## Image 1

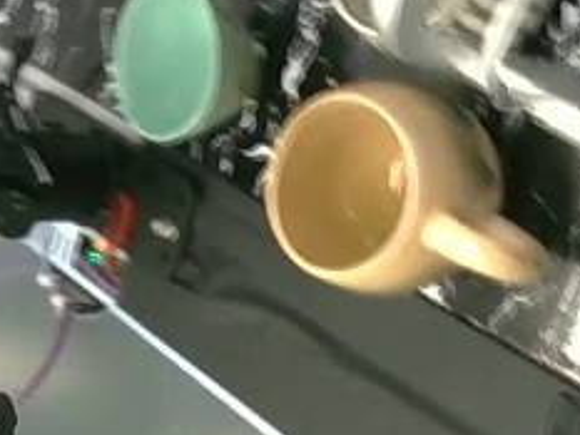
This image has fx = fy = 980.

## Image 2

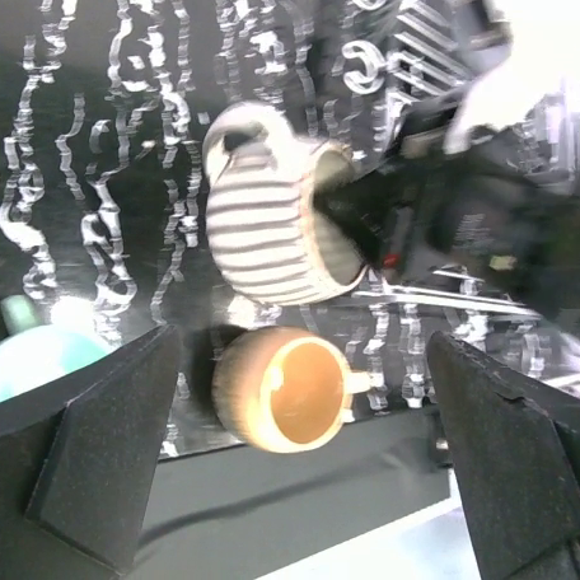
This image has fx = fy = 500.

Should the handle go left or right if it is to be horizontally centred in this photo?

right

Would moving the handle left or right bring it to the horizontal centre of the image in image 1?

left

